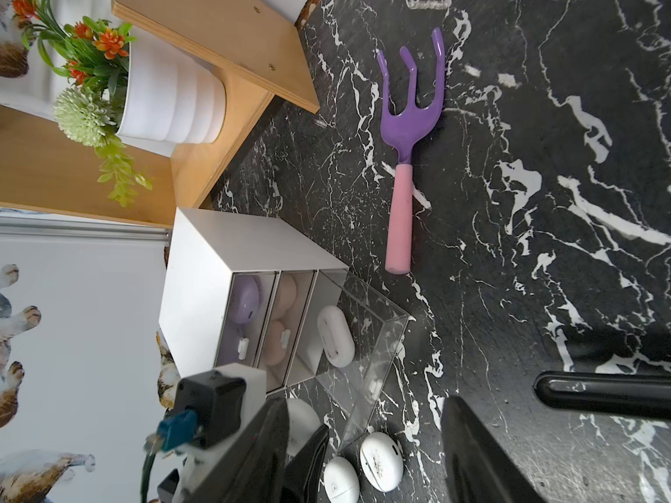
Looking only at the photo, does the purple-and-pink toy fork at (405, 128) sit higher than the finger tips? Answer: Yes.
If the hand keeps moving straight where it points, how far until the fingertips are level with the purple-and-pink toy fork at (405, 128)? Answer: Roughly 25.8 cm ahead of the tips.
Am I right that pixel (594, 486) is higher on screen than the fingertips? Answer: No.
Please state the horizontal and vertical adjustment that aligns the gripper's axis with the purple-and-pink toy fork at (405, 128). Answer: The in-plane displacement from the gripper axis to the purple-and-pink toy fork at (405, 128) amounts to 3.9 cm to the right and 5.2 cm up.
